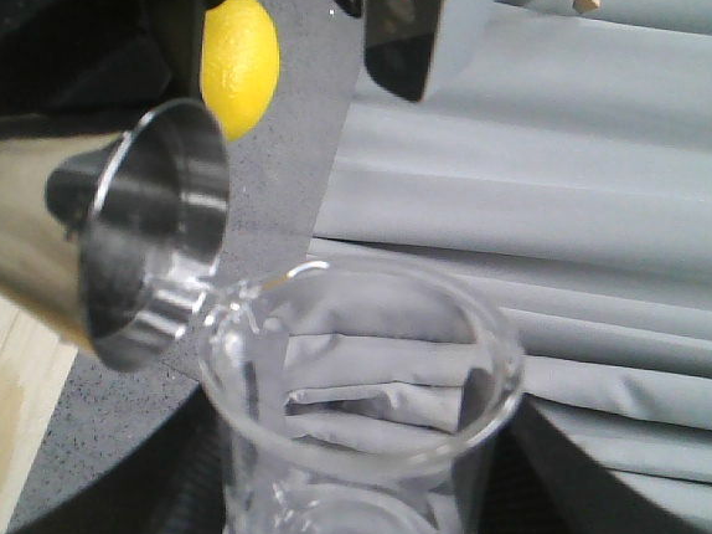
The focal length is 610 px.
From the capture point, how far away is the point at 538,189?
2.163ft

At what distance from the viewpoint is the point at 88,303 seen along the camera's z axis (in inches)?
3.44

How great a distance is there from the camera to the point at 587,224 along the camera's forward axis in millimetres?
637

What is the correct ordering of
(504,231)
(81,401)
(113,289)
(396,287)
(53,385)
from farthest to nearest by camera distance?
(504,231) > (81,401) > (53,385) > (396,287) > (113,289)

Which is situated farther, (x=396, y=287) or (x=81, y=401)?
(x=81, y=401)

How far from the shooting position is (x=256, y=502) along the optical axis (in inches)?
3.71

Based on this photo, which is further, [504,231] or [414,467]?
[504,231]

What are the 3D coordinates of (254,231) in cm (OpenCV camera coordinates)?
(-8.9, -3.1, 53.3)

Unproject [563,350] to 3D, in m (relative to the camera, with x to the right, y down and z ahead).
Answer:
(0.202, 0.081, 0.593)

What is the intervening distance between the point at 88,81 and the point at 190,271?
0.05 metres

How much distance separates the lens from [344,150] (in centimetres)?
73.4

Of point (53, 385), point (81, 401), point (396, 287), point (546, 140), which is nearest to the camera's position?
point (396, 287)

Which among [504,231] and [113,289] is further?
[504,231]

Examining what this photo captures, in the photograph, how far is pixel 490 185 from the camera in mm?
673

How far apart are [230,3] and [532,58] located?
51.9cm

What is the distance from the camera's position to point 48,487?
0.33 m

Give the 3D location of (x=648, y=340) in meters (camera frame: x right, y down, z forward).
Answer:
(0.274, 0.069, 0.573)

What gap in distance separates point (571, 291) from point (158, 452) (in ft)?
1.90

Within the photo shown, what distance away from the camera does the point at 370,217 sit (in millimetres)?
690

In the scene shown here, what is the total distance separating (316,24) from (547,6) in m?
0.32

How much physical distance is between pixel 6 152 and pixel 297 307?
0.184ft

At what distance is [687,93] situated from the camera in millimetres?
680

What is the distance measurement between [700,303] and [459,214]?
10.35 inches
